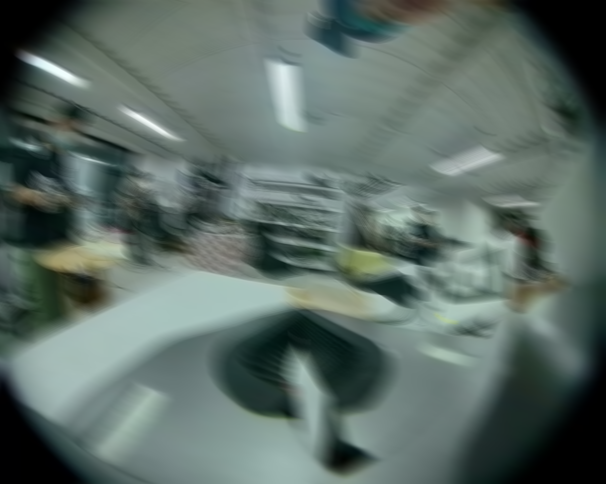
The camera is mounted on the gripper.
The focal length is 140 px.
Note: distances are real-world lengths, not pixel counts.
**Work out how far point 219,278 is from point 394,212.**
approximately 22.1ft

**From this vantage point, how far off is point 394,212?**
approximately 17.9ft

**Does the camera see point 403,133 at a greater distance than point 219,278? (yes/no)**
yes

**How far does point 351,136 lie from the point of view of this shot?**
approximately 8.1ft

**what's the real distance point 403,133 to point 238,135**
approximately 11.6ft

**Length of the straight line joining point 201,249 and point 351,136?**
approximately 11.1ft

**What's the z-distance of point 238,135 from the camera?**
approximately 9.1ft

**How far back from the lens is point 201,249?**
approximately 5.4ft

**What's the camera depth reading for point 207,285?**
approximately 1.2ft

